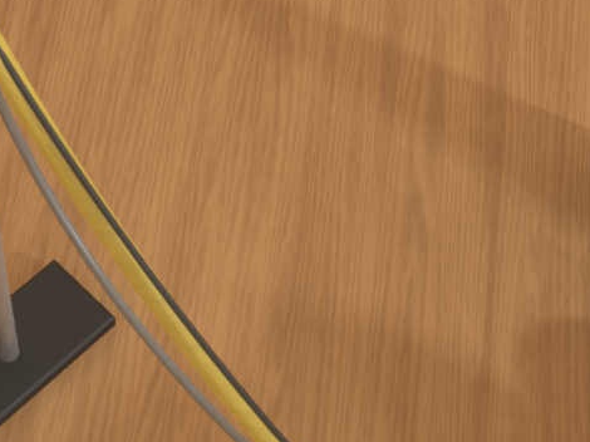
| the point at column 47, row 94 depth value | 96 cm |
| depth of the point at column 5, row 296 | 77 cm |
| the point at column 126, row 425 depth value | 86 cm |
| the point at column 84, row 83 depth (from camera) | 96 cm |
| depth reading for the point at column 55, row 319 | 87 cm |
